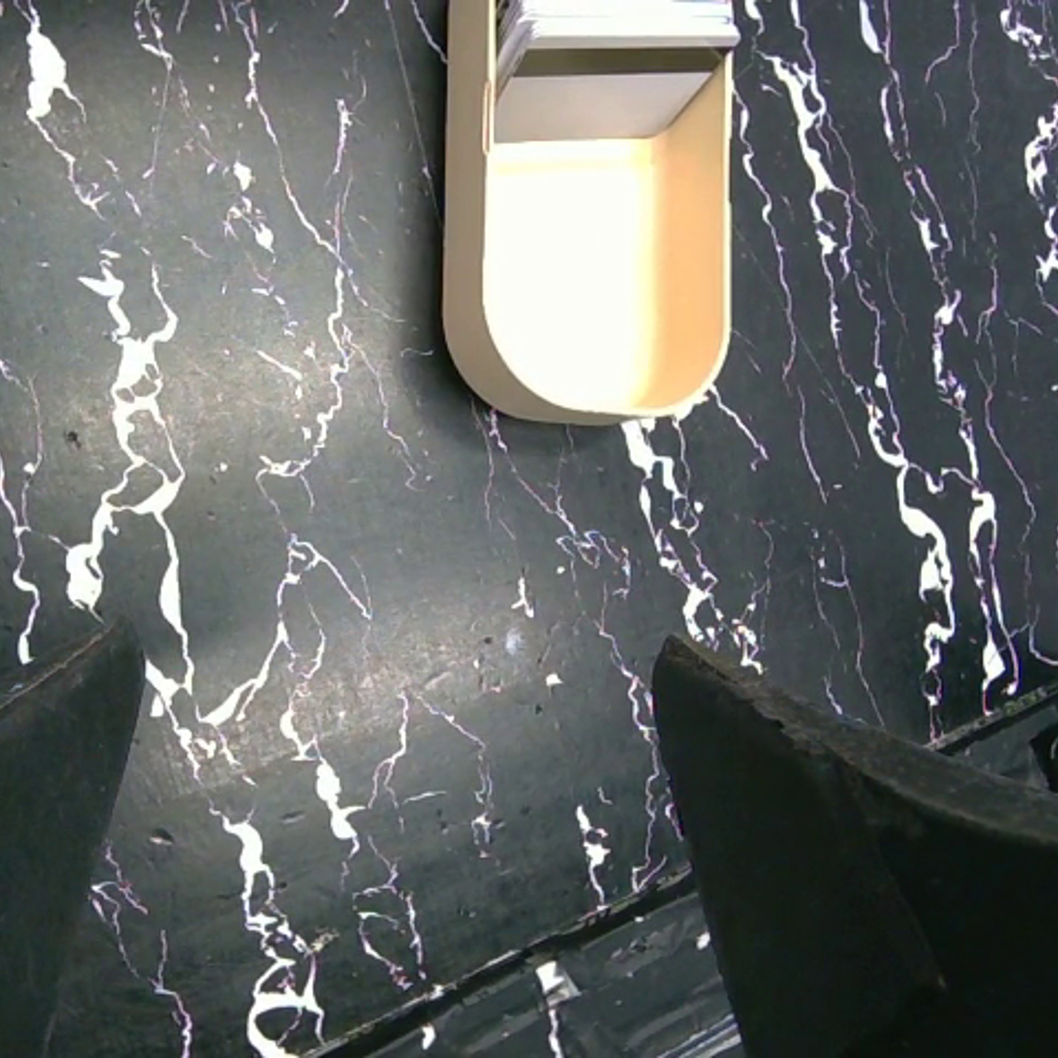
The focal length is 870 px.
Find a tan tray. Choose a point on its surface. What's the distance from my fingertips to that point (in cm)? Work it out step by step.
Where the fingertips would meet: pixel (392, 645), depth: about 14.9 cm
Tan tray: pixel (587, 314), depth: about 34.1 cm
Ahead = object depth - fingertip depth = 34.1 - 14.9 = 19.2 cm
Right of the fingertips: about 7.4 cm
Down from the fingertips: about -10.6 cm
Total distance = sqrt(ahead^2 + right^2 + down^2) = sqrt(19.2^2 + 7.4^2 + (-10.6)^2) = 23.1 cm
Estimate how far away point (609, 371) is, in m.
0.347
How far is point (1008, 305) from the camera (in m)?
0.435
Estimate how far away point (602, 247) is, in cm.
34.2
